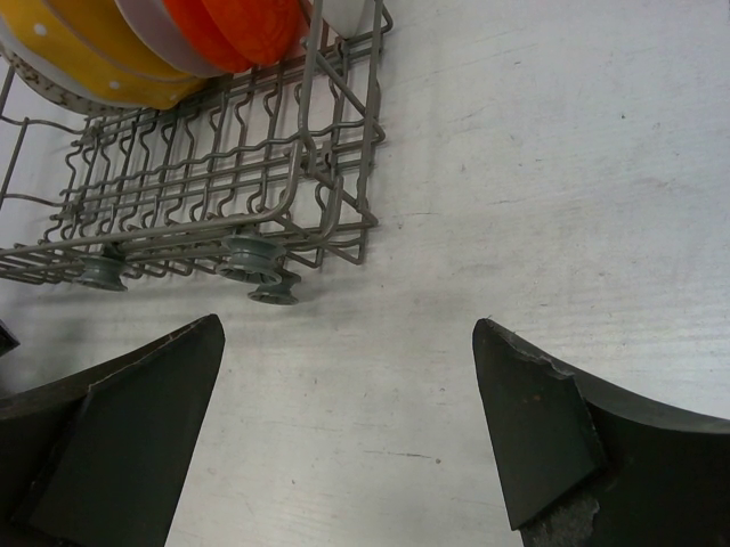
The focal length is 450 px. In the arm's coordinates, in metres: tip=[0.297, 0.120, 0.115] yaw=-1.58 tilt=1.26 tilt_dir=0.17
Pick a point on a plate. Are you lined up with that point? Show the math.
Plate: at (148, 17)
Spot straight below the gripper: (448, 367)
Offset right in the picture ≈ -0.155 m
Offset up in the picture ≈ 0.224 m
Picture right, in the arm's axes = (cos(yaw), sin(yaw)) = (cos(-1.58), sin(-1.58)) = (-0.009, -1.000)
Picture up, in the arm's axes = (-sin(yaw), cos(yaw)) = (1.000, -0.009)
Move = offset right * picture right + offset up * picture up = -0.155 * (-0.009, -1.000) + 0.224 * (1.000, -0.009) = (0.225, 0.153) m
New position = tip + move = (0.297, 0.120) + (0.225, 0.153) = (0.522, 0.273) m
Distance to move = sqrt(0.225^2 + 0.153^2) = 0.272 m
Lined up (within 0.02 m)? 0.272 >= 0.02, so no
